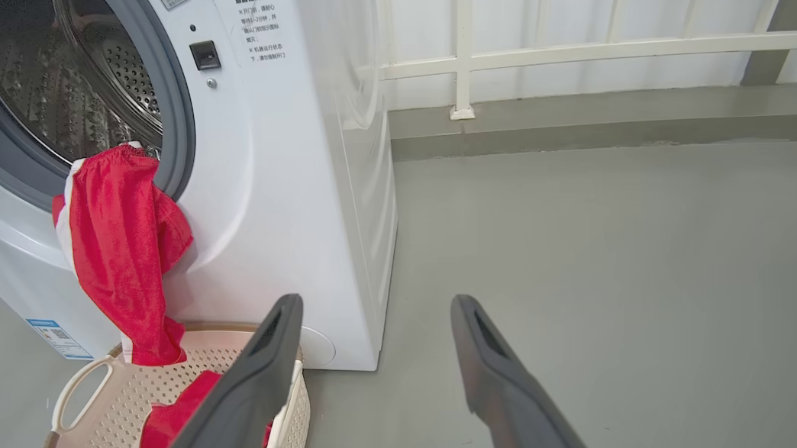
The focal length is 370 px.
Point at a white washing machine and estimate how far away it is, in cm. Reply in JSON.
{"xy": [50, 64], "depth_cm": 57.8}
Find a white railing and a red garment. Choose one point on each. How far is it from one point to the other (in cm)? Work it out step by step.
White railing: pixel (763, 40), depth ≈ 92.3 cm
Red garment: pixel (122, 228), depth ≈ 39.8 cm
Gap in the image plane ≈ 142.6 cm
Depth gap = 92.3 - 39.8 = 52.5 cm
Distance = √(gap in the image plane² + depth gap²) = √(142.6² + 52.5²) = 152.0 cm
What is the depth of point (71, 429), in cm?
43.9
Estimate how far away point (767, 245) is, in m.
0.65
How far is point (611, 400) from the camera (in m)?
0.49
